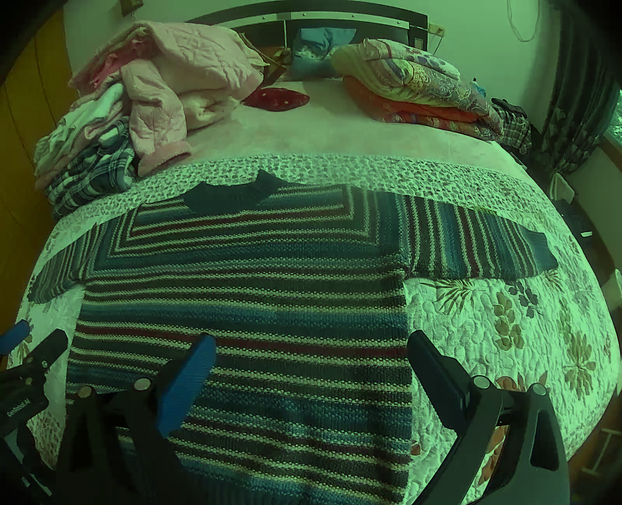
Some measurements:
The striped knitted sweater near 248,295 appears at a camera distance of 11.2in.
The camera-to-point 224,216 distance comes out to 14.4in.
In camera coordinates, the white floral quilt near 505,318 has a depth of 10.0in.
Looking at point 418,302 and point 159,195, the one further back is point 159,195.
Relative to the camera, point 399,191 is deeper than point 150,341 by 6.7in.
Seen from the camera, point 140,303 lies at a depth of 10.9in.
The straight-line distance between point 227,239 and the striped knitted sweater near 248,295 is 4.2in.
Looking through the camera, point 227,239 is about 13.4in away.
